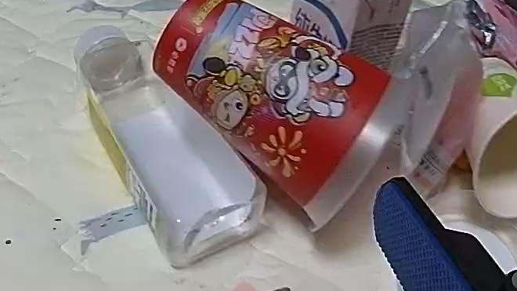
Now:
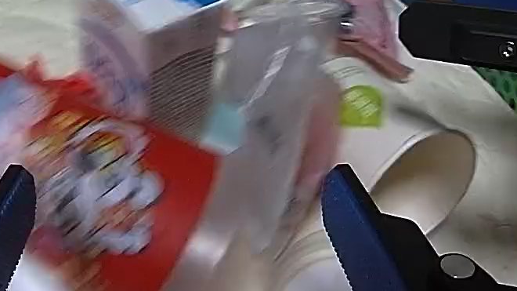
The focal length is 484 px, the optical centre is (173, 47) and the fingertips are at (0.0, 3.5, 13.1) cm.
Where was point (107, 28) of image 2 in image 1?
[322, 1]
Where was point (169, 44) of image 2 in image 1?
[372, 12]
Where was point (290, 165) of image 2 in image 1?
[437, 112]
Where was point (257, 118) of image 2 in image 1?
[420, 67]
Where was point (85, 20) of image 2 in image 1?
out of view
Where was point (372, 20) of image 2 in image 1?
[513, 42]
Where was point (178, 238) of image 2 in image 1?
[358, 119]
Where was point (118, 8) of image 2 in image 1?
out of view
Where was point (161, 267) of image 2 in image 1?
[345, 139]
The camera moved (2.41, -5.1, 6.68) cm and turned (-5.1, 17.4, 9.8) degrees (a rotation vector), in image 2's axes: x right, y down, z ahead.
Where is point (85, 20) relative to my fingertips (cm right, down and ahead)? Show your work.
Same point in image 1: out of view, so can't triangulate
Estimated depth ≈ 21.9 cm
Right of the camera = (x - centre x) × depth / focal length = (85 - 173) × 21.9 / 484 = -4.0 cm
Down from the camera = (y - centre y) × depth / focal length = (20 - 47) × 21.9 / 484 = -1.2 cm
From the fingertips = (right, down, depth) - fingertips = (-4.0, -1.2, 21.9) - (0.0, 3.5, 13.1) = (-4.0, -4.7, 8.8) cm
If I closed now, would that point be between the fingertips? no
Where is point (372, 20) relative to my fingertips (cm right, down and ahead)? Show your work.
Same point in image 1: (513, 42)
Lens distortion: too large to triangulate
Estimated depth ≈ 30.6 cm
Right of the camera ≈ 13.4 cm
Down from the camera ≈ -1.9 cm
From the fingertips = (right, down, depth) - fingertips = (13.4, -1.9, 30.6) - (0.0, 3.5, 13.1) = (13.4, -5.4, 17.5) cm
If I closed now, would that point be between the fingertips? no
